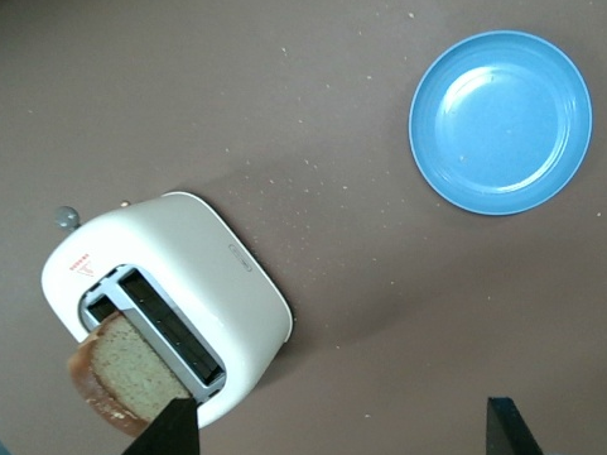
Operator: To slide the blue plate near (501, 110) away from the centre of the photo, which side of it should I push, left or right?
Robot: left
Operator: Suppose the image were accidentally flipped left-to-right. On which side of centre would the white toaster then be, right or left?
Robot: right
